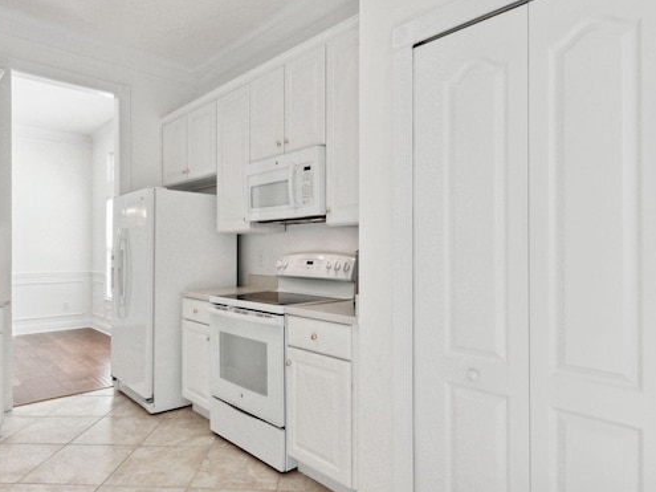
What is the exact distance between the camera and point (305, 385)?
7.37 feet

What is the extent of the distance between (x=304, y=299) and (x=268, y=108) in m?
1.23

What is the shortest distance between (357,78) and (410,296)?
1218 millimetres

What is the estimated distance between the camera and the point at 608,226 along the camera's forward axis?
1.33 meters

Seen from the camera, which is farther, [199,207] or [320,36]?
[199,207]

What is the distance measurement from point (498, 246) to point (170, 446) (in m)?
2.21

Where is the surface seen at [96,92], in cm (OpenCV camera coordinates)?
(-190, -126, 372)

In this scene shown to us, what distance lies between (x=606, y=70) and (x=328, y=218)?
1.47 meters

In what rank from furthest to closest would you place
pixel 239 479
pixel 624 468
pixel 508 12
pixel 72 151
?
pixel 72 151 → pixel 239 479 → pixel 508 12 → pixel 624 468

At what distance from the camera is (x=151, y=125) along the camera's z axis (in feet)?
13.2

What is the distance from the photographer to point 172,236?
326 cm

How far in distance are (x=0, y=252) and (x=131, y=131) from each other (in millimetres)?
1402

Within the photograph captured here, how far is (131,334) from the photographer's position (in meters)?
3.37

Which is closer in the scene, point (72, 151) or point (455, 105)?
point (455, 105)

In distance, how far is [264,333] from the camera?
2452 mm

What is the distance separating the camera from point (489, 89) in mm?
1594

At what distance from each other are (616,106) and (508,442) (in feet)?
3.50

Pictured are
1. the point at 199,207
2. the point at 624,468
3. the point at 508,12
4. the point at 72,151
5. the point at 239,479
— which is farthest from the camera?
the point at 72,151

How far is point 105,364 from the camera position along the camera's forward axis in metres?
4.50

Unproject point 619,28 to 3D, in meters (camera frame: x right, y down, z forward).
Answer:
(0.79, -0.59, 1.32)

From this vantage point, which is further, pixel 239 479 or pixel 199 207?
pixel 199 207

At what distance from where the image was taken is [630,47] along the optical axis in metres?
1.30

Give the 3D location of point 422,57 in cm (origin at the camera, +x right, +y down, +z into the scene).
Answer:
(35, -71, 179)
